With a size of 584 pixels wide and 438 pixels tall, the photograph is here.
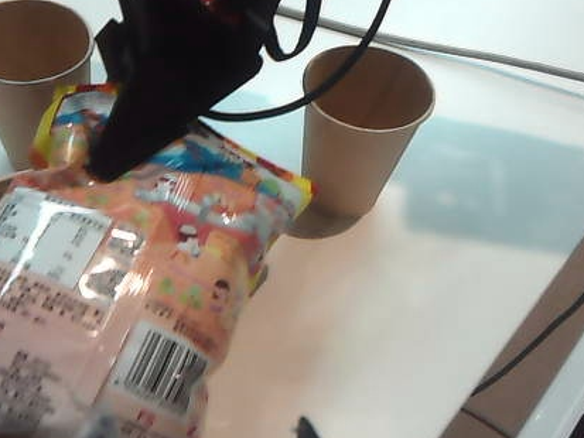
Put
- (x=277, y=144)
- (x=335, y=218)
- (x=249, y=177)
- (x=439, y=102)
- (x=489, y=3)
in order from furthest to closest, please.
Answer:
(x=489, y=3) → (x=439, y=102) → (x=277, y=144) → (x=335, y=218) → (x=249, y=177)

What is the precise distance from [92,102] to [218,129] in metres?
0.187

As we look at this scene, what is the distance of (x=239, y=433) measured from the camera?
13.13 inches

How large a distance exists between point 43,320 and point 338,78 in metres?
0.223

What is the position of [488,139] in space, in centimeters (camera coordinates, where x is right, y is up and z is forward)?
(14.7, 6.0, 48.5)

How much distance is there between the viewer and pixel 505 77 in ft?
1.742

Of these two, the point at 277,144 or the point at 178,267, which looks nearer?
the point at 178,267

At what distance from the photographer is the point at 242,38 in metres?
0.279

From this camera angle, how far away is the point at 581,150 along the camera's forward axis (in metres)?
0.490

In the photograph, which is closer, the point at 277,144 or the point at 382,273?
the point at 382,273

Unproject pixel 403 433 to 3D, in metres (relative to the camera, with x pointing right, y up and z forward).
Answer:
(0.058, -0.111, 0.344)

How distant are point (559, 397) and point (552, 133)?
0.212 m

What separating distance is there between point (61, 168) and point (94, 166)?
0.013m

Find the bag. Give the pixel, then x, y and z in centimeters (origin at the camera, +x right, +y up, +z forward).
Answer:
(113, 308), at (-6.4, -3.2, 22.9)

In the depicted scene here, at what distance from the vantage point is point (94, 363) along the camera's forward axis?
22.1 centimetres

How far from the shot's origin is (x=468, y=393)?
361 millimetres

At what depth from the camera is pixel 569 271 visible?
43.0 centimetres

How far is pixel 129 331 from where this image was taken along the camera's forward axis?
22.8 cm
